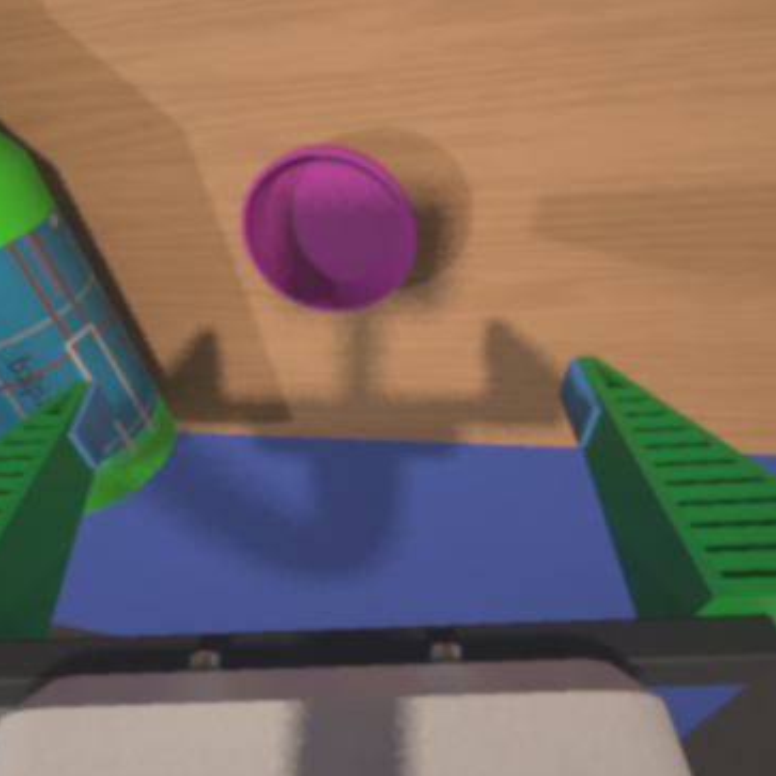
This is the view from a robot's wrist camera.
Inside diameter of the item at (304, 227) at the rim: 2.3 inches
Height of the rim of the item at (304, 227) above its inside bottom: 0.5 inches
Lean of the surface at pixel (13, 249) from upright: 19 deg
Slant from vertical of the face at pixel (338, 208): 90 deg
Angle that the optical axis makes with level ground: 48 deg
